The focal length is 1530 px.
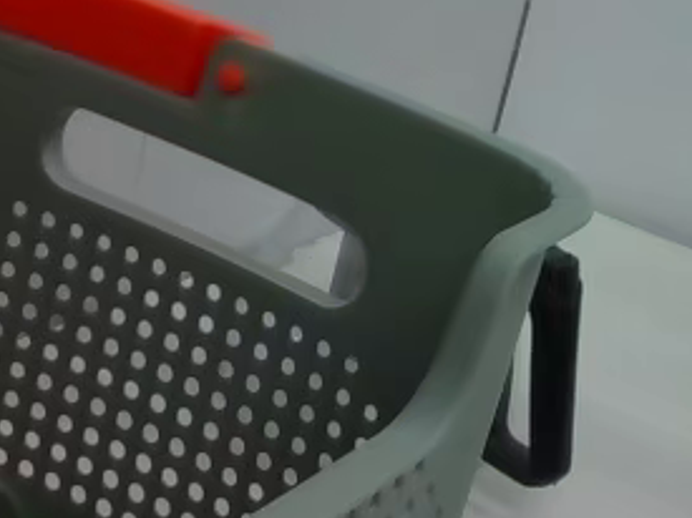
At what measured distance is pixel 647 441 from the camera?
2.266 feet

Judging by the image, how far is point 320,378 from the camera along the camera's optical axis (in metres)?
0.433

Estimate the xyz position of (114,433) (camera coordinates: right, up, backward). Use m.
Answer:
(-0.068, -0.052, -0.473)

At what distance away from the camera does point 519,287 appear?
1.066 ft

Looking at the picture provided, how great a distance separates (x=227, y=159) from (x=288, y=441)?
82mm

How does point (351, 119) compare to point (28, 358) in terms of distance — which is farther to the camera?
point (28, 358)

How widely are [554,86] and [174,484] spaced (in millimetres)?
595

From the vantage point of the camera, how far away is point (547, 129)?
39.79 inches

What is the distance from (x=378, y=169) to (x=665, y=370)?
398 millimetres

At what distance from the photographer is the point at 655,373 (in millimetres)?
763

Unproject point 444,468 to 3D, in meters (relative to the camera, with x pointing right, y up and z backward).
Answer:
(0.022, -0.047, -0.347)

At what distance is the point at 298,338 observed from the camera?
1.429 feet

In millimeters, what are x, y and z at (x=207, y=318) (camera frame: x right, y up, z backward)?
(-40, -17, -452)

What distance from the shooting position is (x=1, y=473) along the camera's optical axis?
19.54 inches

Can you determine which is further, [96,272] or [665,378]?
[665,378]

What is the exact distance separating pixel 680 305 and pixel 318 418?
1.560 feet

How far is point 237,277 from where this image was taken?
44.4 cm

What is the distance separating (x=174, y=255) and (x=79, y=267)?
0.109ft

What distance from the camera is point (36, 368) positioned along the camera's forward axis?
48.2 cm

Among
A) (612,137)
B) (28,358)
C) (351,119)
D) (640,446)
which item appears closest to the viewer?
(351,119)

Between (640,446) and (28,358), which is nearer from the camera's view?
(28,358)

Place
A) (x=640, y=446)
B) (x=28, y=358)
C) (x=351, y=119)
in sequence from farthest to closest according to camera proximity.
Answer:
1. (x=640, y=446)
2. (x=28, y=358)
3. (x=351, y=119)

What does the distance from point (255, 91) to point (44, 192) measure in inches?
3.17
